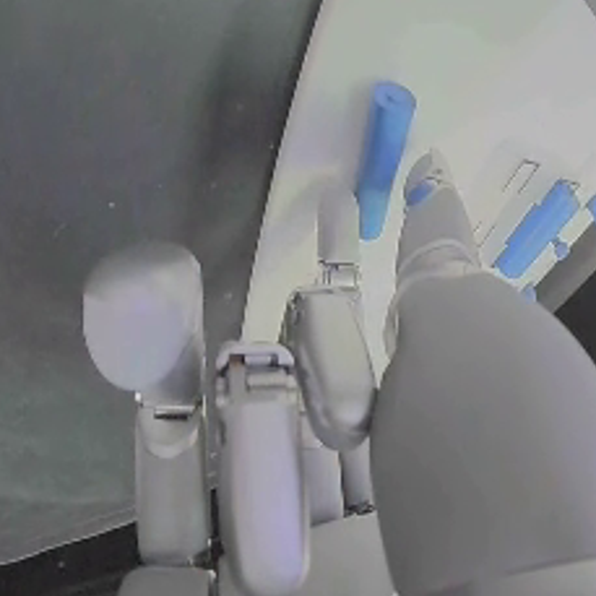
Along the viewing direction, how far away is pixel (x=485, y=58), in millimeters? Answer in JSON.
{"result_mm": 104}
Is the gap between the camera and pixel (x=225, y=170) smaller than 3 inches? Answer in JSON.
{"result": false}
